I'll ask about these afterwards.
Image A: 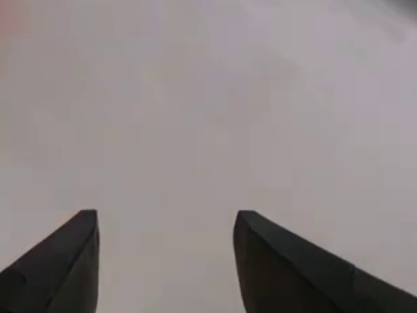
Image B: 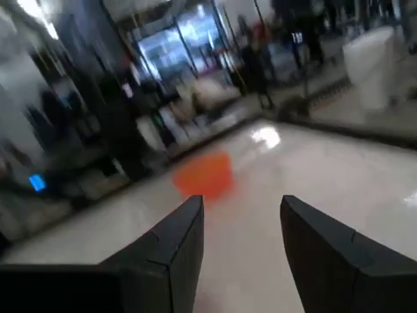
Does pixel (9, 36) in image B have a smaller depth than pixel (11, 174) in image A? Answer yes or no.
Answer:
no
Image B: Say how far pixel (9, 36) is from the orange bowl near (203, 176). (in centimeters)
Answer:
366.2 centimeters
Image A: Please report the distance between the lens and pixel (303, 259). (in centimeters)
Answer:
8.3 centimeters
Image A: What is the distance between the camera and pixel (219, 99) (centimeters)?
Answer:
26.6 centimeters
